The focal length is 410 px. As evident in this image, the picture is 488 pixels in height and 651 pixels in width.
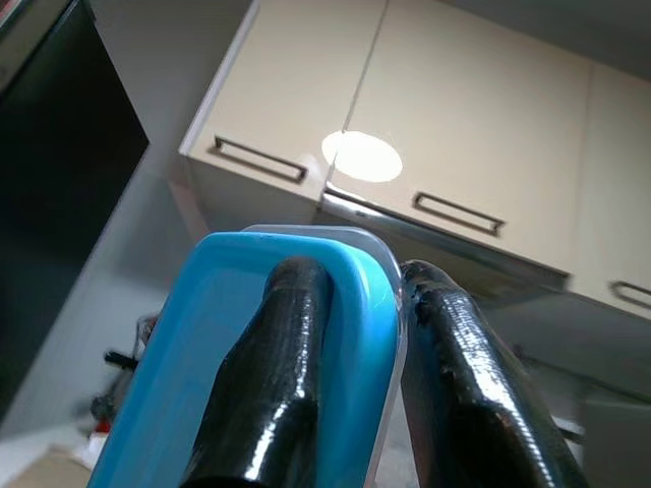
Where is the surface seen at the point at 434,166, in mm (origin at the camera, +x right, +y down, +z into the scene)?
(218, -147, 824)

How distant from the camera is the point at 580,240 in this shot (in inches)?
32.62

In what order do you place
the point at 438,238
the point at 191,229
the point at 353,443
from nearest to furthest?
the point at 353,443, the point at 438,238, the point at 191,229

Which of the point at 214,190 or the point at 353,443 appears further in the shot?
the point at 214,190

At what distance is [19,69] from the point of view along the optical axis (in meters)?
0.54

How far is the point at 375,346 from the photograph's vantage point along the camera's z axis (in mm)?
82

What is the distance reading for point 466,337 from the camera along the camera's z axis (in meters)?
0.07

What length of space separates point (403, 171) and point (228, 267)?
693 millimetres

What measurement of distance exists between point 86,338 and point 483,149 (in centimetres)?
92.9

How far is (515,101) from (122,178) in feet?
2.90

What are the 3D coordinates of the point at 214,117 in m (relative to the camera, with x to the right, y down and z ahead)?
(-0.215, -0.234, 0.790)

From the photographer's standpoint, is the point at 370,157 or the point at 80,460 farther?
the point at 370,157

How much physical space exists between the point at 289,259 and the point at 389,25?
96.9 cm

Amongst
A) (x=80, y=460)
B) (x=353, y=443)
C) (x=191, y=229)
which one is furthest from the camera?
(x=191, y=229)

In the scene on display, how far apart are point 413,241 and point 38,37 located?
0.67 meters

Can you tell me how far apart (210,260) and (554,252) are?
81.2 cm

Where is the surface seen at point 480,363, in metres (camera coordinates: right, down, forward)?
(0.023, 0.018, 0.061)

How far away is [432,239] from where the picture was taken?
797 millimetres

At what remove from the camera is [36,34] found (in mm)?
545

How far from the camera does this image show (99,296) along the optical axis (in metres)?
0.91

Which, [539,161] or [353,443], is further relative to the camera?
[539,161]

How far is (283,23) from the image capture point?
0.89 m

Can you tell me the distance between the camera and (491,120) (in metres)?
0.88
